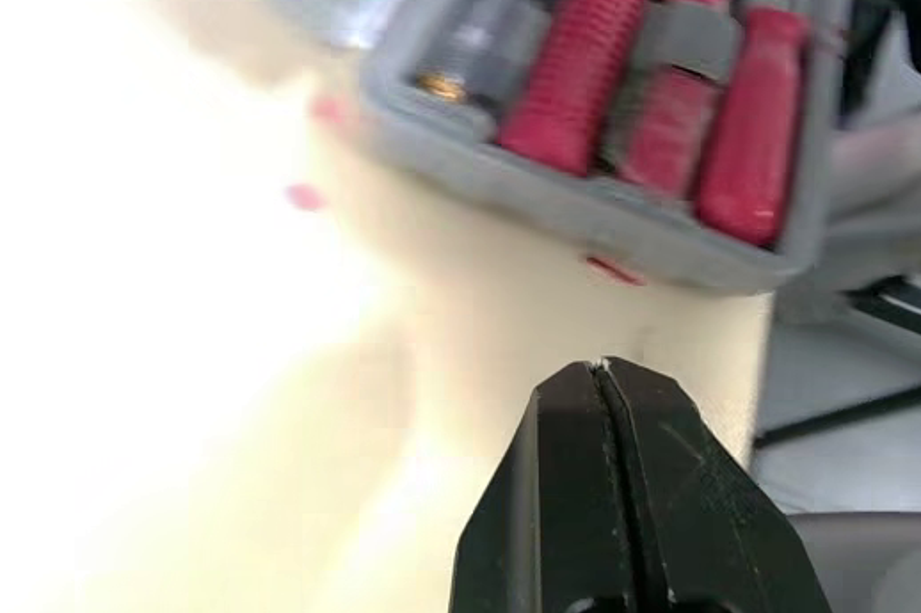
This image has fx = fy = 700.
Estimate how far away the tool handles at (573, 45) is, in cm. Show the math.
Physical span: about 2.2 cm
Opposite edges: (546, 35), (622, 64)
Span in pixels = sqrt((622 - 546)^2 + (64 - 35)^2) = 81 px
Distance from the camera = focal length * physical span / span in pixels = 700 * 2.2 / 81 = 19.0 cm
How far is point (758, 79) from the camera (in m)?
0.189
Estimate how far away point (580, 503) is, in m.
0.065
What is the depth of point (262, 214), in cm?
15.4
